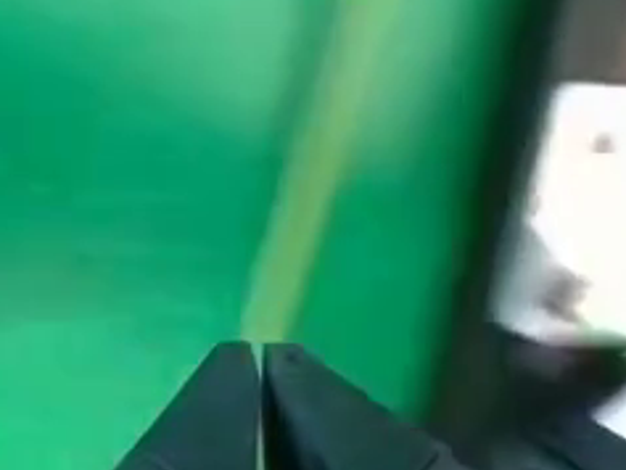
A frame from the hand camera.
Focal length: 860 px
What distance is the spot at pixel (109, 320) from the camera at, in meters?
Looks like 0.154 m.
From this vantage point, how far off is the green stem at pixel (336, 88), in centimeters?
Its depth is about 16.1 cm.
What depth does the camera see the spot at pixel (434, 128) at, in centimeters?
I'd say 17.4 cm.
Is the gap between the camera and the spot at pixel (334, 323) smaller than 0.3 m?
yes
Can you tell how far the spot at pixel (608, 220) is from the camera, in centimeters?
Depth: 18.1 cm.
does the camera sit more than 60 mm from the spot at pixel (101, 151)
yes
